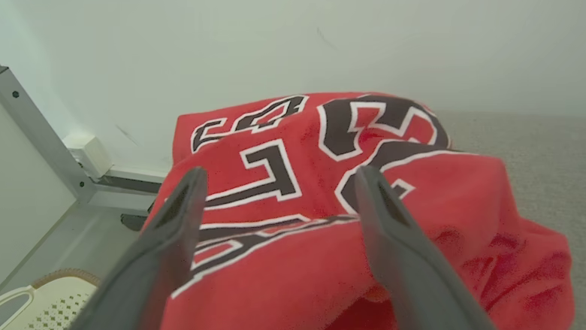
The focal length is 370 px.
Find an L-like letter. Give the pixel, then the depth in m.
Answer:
(284, 173), 0.165 m

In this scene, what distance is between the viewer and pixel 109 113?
688 mm

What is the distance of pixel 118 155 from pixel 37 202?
0.177 m

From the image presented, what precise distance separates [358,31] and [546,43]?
20.6cm

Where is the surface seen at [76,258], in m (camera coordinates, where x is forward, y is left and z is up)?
(0.760, 0.472, -0.204)

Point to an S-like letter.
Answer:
[246, 116]

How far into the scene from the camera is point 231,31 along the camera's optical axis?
512 millimetres

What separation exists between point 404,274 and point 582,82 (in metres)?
0.460

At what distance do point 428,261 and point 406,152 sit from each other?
9.3cm

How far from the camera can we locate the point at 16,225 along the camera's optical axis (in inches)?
25.31

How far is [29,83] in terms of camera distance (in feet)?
2.146

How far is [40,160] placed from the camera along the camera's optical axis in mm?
677

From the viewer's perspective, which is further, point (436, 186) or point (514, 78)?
point (514, 78)

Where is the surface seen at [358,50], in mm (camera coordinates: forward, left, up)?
(472, -85, 147)

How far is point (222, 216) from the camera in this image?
0.507 ft

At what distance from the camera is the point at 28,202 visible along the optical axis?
663 millimetres

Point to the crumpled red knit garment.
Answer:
(261,273)

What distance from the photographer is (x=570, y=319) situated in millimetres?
161

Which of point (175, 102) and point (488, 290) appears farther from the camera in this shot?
point (175, 102)
